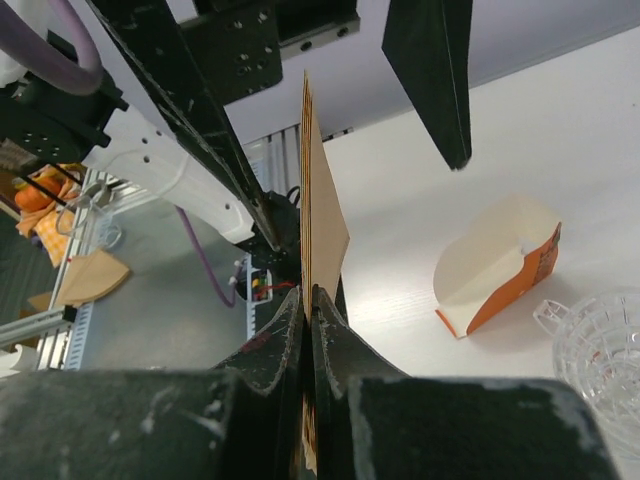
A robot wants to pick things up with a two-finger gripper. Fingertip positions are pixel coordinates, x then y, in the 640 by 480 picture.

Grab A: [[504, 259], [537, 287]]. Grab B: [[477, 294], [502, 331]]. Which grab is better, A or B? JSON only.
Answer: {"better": "A", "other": "off_balance"}

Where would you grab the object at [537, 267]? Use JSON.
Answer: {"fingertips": [[511, 250], [540, 284]]}

